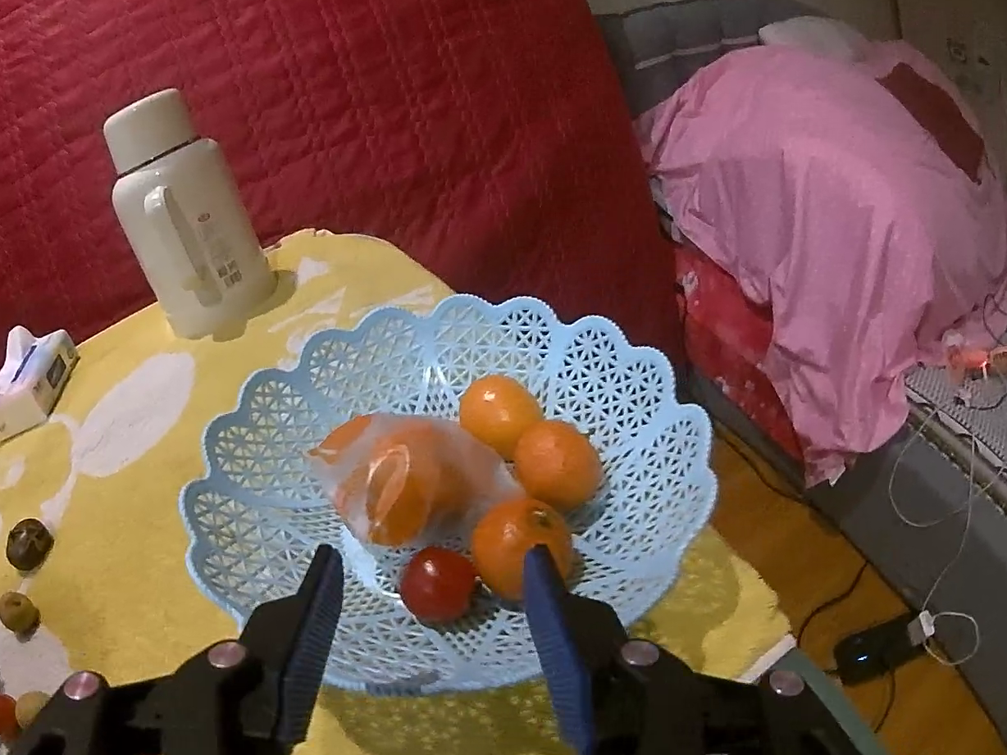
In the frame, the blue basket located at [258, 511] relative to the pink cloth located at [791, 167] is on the left.
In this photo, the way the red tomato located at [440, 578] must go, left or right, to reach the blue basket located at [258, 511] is left.
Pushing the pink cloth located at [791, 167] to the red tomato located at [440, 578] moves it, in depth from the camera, closer
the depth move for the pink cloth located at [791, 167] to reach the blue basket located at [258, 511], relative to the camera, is closer
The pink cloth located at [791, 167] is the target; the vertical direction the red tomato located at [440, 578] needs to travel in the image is up.
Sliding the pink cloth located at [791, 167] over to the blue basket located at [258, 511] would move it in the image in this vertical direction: down.
